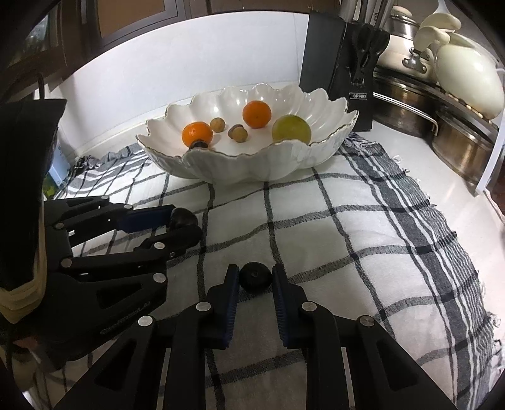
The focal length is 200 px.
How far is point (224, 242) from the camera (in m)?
0.162
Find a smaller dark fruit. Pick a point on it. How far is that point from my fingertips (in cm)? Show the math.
Where the fingertips would meet: pixel (257, 270), depth ≈ 12.9 cm
Smaller dark fruit: pixel (254, 277), depth ≈ 12.0 cm
Forward = object depth - fingertip depth = 12.0 - 12.9 = -0.9 cm
Right of the fingertips ≈ -0.1 cm
Down from the fingertips ≈ 0.2 cm
Total distance = √(forward² + right² + down²) = √((-0.9)² + (-0.1)² + 0.2²) = 0.9 cm
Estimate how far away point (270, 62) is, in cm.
33.0
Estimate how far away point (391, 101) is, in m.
0.250
